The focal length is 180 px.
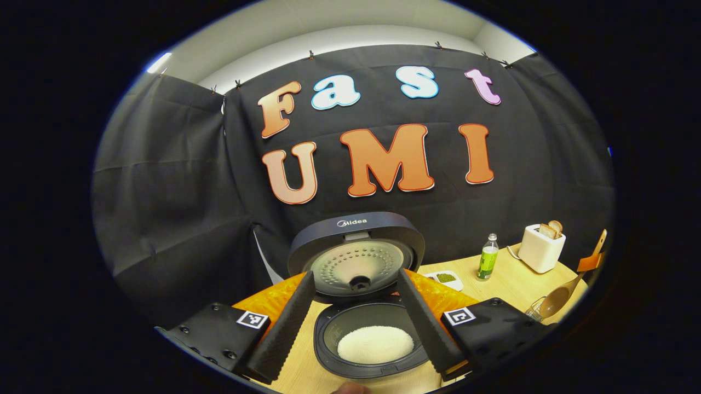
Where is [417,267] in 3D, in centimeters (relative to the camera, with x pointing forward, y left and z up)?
(29.0, -12.7, -14.7)

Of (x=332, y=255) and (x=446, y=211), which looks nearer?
(x=332, y=255)

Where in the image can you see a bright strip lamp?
[159,62]

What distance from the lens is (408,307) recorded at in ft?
0.330

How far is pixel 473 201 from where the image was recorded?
0.607m

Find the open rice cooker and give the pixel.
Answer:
(370, 345)

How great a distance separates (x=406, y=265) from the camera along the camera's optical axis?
29.6cm

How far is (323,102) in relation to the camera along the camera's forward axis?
2.227 ft

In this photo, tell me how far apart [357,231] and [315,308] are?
0.526 meters

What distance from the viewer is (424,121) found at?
59.0cm

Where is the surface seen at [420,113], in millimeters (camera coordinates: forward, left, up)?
(585, -281, 391)

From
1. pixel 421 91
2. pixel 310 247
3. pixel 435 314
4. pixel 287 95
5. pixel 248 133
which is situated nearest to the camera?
pixel 435 314

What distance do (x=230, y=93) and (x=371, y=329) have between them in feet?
5.101

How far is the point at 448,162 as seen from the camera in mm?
600

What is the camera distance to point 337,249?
252 mm

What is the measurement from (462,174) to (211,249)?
1.162 meters

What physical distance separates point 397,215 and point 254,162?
3.041 ft

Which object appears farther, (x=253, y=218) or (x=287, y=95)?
(x=253, y=218)

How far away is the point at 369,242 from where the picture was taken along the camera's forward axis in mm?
245
